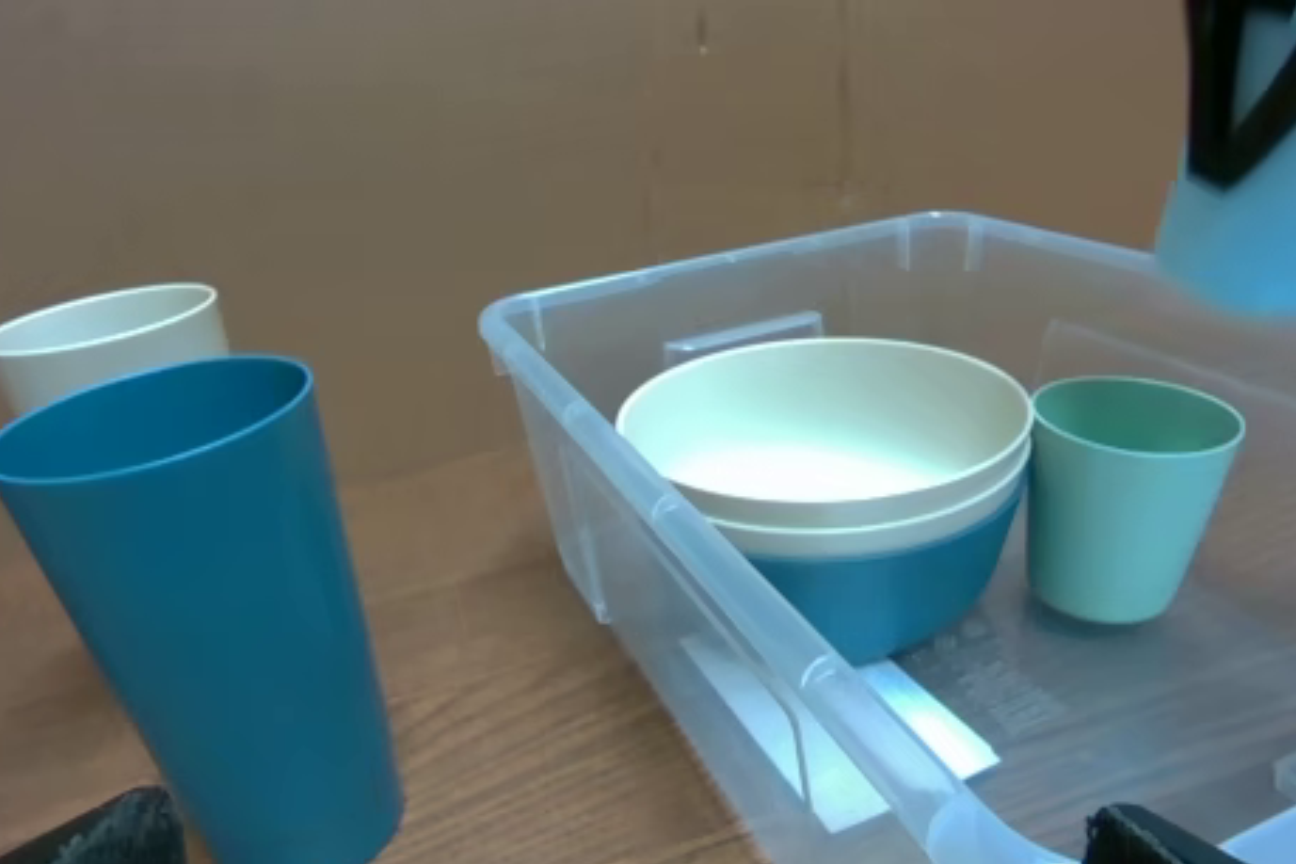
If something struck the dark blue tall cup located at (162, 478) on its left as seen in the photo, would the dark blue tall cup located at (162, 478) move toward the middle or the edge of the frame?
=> the middle
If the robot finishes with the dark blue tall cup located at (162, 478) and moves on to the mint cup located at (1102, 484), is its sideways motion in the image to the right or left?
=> right
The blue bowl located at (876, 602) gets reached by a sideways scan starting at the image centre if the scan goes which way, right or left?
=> right
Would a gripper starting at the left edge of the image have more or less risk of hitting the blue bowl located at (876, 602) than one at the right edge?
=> less
